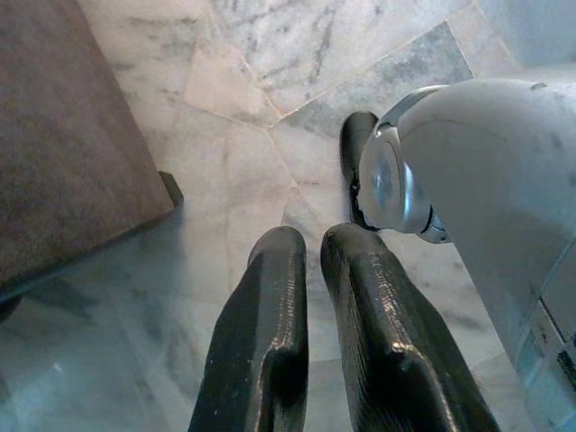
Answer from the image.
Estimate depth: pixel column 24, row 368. 851 mm.
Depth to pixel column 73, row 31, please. 467 mm.
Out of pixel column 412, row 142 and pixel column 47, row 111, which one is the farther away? Pixel column 47, row 111.
